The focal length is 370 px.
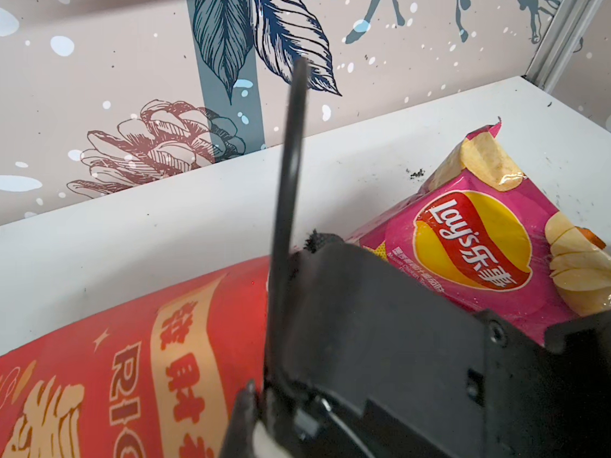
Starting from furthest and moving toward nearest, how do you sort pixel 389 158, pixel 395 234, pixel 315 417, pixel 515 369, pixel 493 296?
pixel 389 158
pixel 395 234
pixel 493 296
pixel 515 369
pixel 315 417

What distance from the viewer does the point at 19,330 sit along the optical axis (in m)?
0.385

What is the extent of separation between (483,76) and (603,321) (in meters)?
0.715

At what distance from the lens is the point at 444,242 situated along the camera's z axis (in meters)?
0.362

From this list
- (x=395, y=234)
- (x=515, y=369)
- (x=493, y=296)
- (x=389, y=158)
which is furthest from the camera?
(x=389, y=158)

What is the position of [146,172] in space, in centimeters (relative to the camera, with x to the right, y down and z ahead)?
(-24.6, -8.2, 53.5)

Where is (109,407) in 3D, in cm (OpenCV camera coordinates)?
(-6.8, 5.7, 12.3)

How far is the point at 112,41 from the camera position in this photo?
398 millimetres

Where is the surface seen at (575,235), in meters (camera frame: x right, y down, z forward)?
(0.205, 0.002, 0.316)

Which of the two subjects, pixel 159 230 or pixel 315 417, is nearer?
pixel 315 417

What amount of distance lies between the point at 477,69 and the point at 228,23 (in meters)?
0.492

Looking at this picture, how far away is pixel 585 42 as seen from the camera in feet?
2.281

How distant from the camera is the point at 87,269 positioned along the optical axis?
0.436 m

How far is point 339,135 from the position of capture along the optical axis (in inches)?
24.27

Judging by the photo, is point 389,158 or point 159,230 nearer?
point 159,230

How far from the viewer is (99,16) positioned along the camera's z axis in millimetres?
375

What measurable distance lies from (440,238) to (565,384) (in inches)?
9.68

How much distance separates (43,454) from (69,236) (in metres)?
0.402

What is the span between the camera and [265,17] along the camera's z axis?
0.467m

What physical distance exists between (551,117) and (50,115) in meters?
0.774

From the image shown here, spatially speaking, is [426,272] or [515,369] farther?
[426,272]

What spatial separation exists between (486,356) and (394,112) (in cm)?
60.4

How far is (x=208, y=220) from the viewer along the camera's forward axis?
0.493m
